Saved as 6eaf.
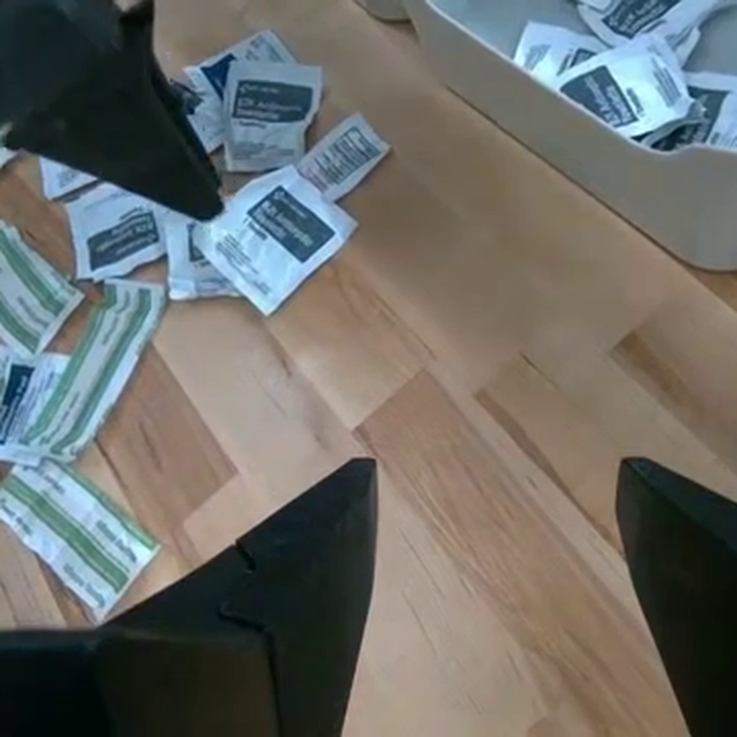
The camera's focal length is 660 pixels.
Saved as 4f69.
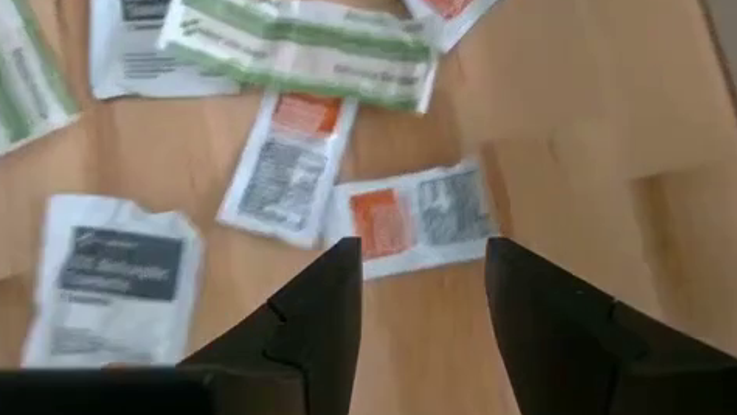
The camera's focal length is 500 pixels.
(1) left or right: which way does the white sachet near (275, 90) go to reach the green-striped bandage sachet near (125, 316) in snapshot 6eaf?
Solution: left
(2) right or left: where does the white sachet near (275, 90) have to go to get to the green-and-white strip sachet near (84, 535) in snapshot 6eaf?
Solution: left
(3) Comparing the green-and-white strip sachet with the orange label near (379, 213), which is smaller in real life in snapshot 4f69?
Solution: the orange label
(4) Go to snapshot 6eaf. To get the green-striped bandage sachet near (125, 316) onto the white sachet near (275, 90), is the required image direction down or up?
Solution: up
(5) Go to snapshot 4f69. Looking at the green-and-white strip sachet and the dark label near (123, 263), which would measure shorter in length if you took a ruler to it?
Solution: the dark label
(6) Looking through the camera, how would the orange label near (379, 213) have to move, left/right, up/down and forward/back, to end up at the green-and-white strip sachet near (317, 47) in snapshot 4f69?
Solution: left by 0.021 m, up by 0.055 m, forward by 0.004 m
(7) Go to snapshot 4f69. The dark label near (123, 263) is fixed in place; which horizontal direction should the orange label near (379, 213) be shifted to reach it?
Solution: left
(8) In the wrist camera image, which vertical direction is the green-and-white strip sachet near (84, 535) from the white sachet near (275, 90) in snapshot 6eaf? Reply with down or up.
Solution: down
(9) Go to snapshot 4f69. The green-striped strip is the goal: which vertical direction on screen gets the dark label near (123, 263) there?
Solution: up
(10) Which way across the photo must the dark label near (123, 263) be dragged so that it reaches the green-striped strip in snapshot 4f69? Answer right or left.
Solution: right
